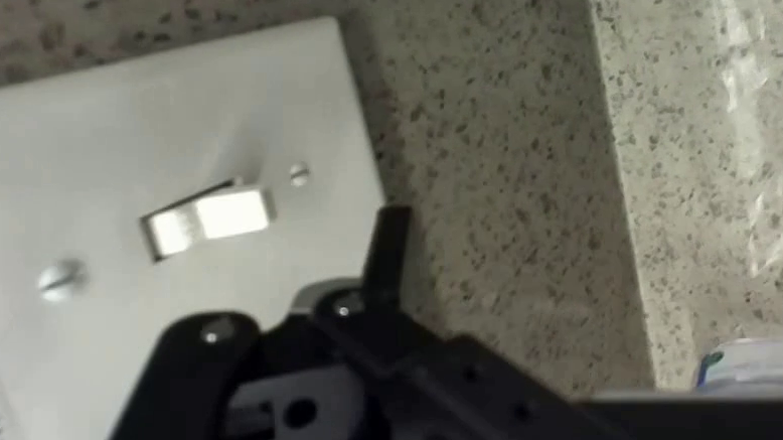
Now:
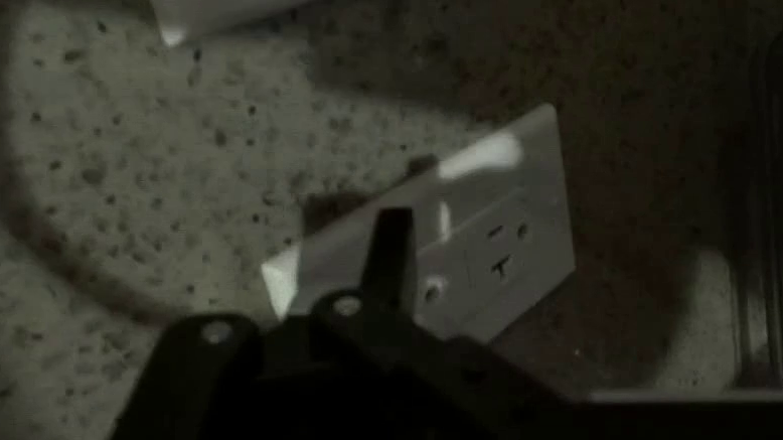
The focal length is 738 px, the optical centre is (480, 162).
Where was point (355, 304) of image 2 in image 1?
on the gripper
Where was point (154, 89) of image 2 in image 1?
out of view
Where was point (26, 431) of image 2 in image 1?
out of view
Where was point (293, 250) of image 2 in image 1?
out of view
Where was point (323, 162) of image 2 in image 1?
out of view
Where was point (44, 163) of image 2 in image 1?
out of view
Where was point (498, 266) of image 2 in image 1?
out of view
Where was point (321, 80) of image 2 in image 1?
out of view
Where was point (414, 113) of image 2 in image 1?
out of view
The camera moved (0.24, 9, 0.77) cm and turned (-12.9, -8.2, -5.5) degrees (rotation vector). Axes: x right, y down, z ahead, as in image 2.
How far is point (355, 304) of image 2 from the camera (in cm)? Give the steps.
Match in image 1: it moves with the camera, so can't triangulate
Depth ≈ 11.5 cm
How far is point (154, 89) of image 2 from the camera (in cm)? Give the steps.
Match in image 1: out of view, so can't triangulate
Depth ≈ 15.8 cm
